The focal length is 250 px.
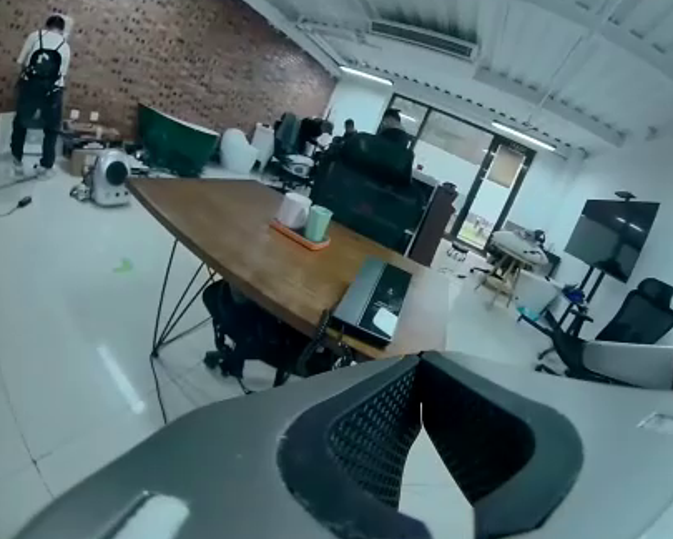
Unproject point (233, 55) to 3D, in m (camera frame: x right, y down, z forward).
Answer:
(-1.770, -2.991, 2.967)

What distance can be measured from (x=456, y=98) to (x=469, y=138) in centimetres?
75.9

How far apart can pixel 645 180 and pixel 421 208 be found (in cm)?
273.9

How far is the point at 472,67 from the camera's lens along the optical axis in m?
1.924

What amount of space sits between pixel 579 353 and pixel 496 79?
10.782ft

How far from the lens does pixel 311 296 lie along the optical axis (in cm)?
53.3

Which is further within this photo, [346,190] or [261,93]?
[261,93]

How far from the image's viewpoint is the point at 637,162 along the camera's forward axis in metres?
1.280

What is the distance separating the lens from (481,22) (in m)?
1.427

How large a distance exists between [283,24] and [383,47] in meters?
1.852

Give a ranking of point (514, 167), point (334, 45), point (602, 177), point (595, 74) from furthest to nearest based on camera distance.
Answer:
point (334, 45), point (514, 167), point (602, 177), point (595, 74)

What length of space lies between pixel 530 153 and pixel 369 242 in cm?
388.8

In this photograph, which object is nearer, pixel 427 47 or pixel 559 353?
pixel 559 353

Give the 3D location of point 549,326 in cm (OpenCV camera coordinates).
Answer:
(247.6, 84.1, 235.5)

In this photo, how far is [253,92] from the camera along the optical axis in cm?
363.9

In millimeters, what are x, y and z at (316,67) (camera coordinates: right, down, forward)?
(-660, -3982, 4175)

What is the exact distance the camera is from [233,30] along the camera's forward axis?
105.41 inches

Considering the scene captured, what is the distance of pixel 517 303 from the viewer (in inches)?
106.24

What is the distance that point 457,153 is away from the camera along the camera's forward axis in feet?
11.143

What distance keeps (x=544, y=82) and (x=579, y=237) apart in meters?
1.955

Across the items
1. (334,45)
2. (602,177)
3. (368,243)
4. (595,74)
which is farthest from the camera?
(334,45)

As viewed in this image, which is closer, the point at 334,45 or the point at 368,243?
the point at 368,243

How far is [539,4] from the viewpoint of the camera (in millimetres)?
725
